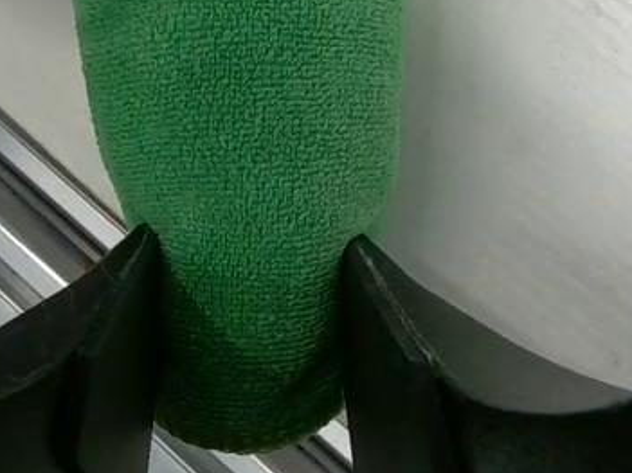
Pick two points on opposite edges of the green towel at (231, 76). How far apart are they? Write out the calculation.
Physical size ≈ 6.2 cm
Opposite edges: (83, 66), (399, 89)
Apparent size = √((399 - 83)² + (89 - 66)²) = 317 px
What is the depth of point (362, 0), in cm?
13.0
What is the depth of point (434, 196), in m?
0.167
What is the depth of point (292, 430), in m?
0.134
